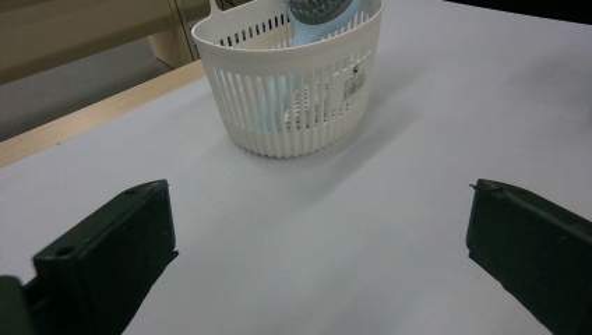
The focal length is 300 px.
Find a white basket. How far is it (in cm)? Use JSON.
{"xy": [292, 91], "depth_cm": 21.4}
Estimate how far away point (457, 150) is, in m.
0.268
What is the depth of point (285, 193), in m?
0.243
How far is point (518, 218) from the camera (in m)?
0.072
